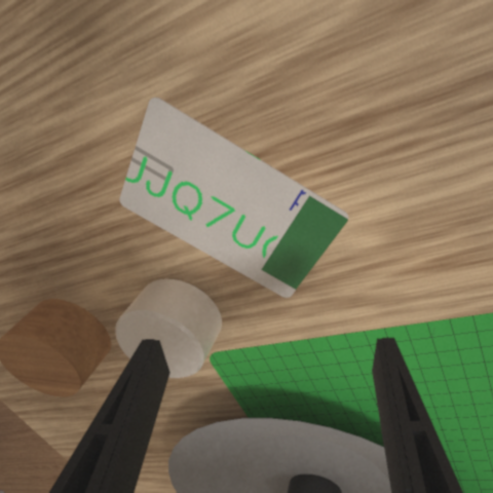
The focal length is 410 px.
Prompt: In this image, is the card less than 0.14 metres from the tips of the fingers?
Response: Yes.

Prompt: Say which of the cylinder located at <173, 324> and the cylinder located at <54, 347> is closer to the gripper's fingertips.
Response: The cylinder located at <173, 324>.

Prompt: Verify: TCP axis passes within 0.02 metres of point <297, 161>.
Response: No.

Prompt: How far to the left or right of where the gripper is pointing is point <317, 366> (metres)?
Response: 0.017 metres right.

